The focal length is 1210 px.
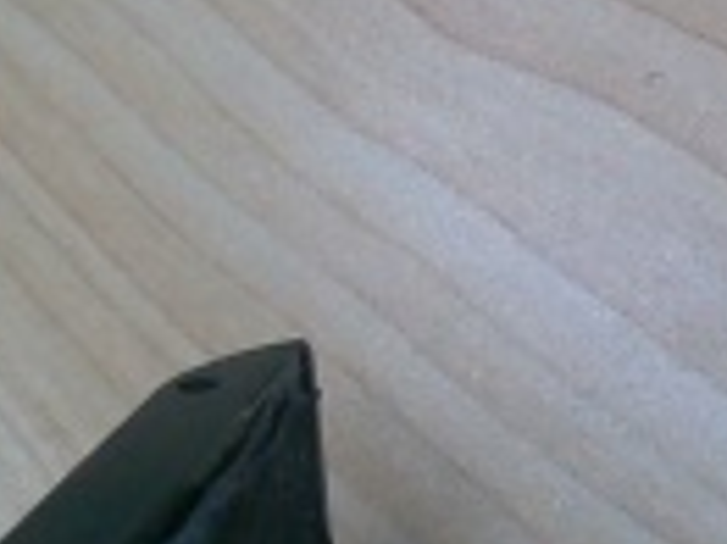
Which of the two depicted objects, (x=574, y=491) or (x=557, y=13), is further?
(x=557, y=13)

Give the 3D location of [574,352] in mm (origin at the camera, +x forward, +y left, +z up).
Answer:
(114, -20, -8)

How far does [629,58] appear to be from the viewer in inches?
5.20

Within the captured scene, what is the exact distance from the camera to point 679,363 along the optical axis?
4.39 inches

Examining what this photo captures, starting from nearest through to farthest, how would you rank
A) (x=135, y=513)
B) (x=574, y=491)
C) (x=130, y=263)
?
(x=135, y=513) < (x=574, y=491) < (x=130, y=263)

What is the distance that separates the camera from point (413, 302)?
12.1 cm

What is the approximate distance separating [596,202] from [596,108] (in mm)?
12

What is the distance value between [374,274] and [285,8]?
3.8 cm

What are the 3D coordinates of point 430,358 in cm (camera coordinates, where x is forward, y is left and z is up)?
(11.7, -0.7, -0.8)

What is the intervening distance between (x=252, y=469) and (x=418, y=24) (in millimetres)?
74

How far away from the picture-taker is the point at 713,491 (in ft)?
0.342

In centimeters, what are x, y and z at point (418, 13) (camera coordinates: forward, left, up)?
(14.0, -0.7, 2.9)

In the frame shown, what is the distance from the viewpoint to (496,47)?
5.36 inches

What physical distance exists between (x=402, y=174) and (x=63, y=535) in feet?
0.222

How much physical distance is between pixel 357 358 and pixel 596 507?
0.028 meters

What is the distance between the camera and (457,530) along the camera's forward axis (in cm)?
10.7

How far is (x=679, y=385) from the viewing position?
11.0cm

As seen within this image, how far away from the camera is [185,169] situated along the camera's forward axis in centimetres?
13.4

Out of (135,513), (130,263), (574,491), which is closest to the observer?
(135,513)

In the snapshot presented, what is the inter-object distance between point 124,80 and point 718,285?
0.069 m

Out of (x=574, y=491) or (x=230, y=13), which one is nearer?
(x=574, y=491)

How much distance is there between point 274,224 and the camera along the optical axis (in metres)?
0.129
